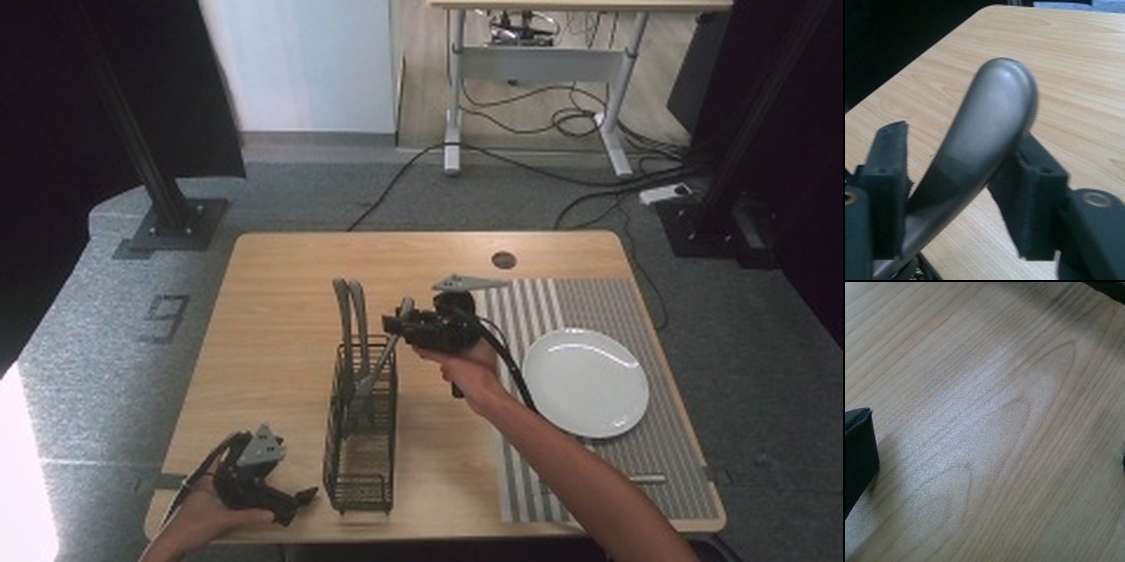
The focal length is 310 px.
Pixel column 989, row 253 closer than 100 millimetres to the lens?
No
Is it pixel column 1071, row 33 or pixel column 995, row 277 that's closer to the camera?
Pixel column 995, row 277
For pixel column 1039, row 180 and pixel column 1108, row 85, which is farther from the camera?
Pixel column 1108, row 85
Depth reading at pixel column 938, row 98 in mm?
393 millimetres
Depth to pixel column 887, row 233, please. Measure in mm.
72 millimetres
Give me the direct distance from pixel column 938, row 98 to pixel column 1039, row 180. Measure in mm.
331 millimetres
